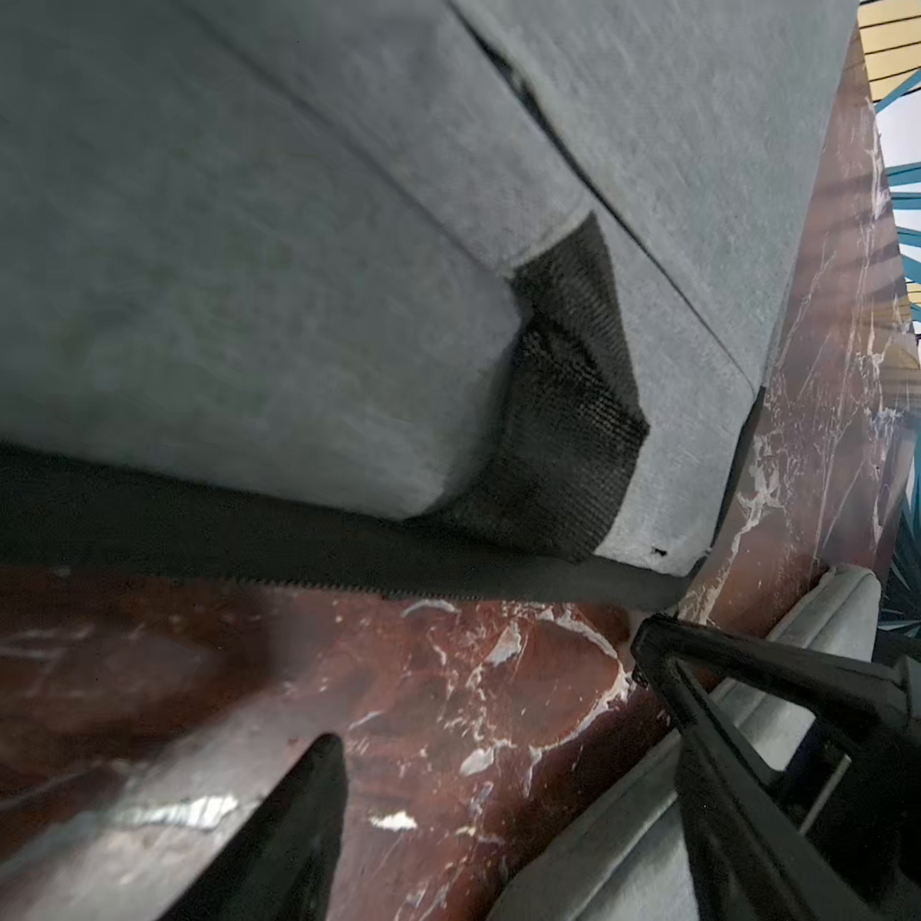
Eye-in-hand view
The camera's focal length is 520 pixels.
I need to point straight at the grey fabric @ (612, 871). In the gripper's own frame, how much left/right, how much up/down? The gripper should go 3.1 cm right and 9.0 cm down.
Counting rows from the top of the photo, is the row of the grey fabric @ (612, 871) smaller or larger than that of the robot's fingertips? The row number is larger for the grey fabric @ (612, 871).
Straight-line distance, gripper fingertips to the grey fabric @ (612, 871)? Something like 9.9 cm.
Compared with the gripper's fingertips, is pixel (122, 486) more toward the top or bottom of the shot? Pixel (122, 486) is nearer the top of the shot than the gripper's fingertips.
